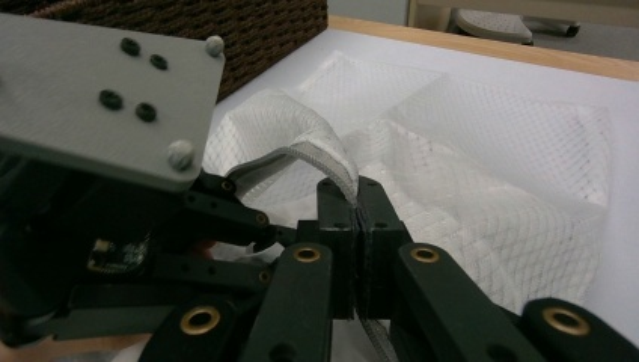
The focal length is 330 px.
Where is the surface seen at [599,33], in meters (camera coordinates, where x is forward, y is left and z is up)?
(1.565, -1.346, 0.705)

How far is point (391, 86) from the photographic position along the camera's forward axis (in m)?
0.333

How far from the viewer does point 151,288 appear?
81mm

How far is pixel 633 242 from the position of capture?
19.3 centimetres

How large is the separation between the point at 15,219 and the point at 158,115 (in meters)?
0.036

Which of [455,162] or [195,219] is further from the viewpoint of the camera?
[455,162]

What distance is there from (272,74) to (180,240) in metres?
0.279

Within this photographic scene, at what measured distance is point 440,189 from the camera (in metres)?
0.224

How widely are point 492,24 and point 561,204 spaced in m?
1.631

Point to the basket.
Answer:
(256, 29)

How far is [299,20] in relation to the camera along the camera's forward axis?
1.309 ft

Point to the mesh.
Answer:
(489, 151)

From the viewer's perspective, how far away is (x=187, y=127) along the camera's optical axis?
62 mm

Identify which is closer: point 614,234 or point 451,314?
point 451,314

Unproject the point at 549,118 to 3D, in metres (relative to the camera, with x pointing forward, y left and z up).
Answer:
(0.276, -0.195, 0.053)

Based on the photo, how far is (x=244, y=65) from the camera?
13.79 inches

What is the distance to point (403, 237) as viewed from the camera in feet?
0.324

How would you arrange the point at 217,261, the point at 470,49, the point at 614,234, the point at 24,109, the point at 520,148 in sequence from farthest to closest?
1. the point at 470,49
2. the point at 520,148
3. the point at 614,234
4. the point at 217,261
5. the point at 24,109

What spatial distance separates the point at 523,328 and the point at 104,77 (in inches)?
3.83
